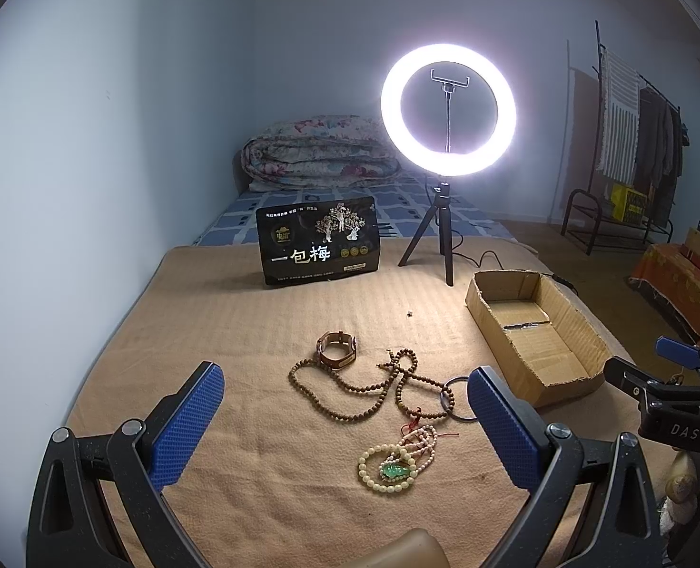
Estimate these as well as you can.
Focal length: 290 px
3D distance between the empty cardboard box near <532, 334> and the tripod near <446, 116> = 42.3 cm
extra depth of the folded quilt near <319, 154> over the empty cardboard box near <532, 334> = 75.6 cm
farther from lens, the black snack bag near <319, 242> or the surface at <347, 330> = the black snack bag near <319, 242>
the surface at <405, 217> distance from lens = 96.1 cm
dist the black snack bag near <319, 242> to the surface at <310, 84> = 133.7 cm
3D distance between the tan blanket near <266, 325> and the folded quilt near <319, 154> = 95.9 cm
front-most of the green pendant near <387, 468>, the brown watch near <337, 349> = the green pendant
measured depth of the tan blanket near <266, 325> = 46.4 cm
